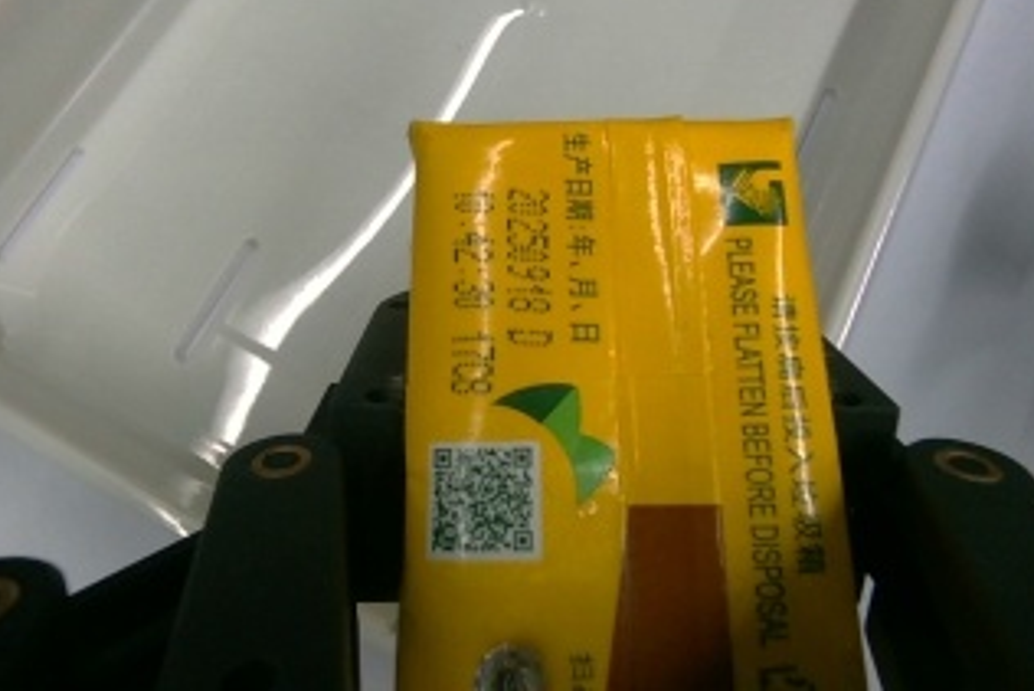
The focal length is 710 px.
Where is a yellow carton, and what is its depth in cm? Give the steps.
Position in the image: (629, 548)
Endpoints: (410, 406), (829, 406)
Apparent size = 829 - 410 = 419 px
True size ~ 4.3 cm
Distance from the camera = focal length * true size / apparent size = 710 * 4.3 / 419 = 7.3 cm
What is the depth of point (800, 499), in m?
0.070
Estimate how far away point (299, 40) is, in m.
0.205
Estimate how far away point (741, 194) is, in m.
0.076
